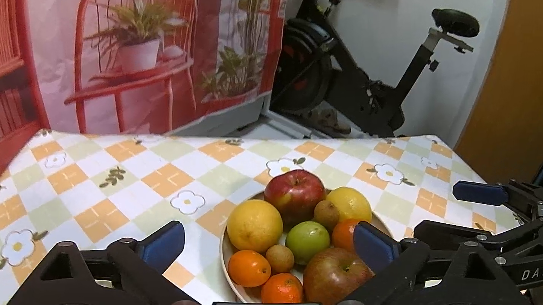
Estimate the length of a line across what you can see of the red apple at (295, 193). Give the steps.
Actual span ≈ 5.7 cm
Edges: (280, 175), (313, 214)
Span in the image = sqrt((313 - 280)^2 + (214 - 175)^2) = 51 px
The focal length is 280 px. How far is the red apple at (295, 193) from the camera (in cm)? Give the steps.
Depth = focal length * actual span / span in the image = 280 * 5.7 / 51 = 31.3 cm
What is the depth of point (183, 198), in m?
0.35
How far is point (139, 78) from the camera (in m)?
0.76
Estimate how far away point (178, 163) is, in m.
0.40
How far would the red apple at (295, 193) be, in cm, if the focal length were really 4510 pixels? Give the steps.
Depth = focal length * actual span / span in the image = 4510 * 5.7 / 51 = 504.1 cm
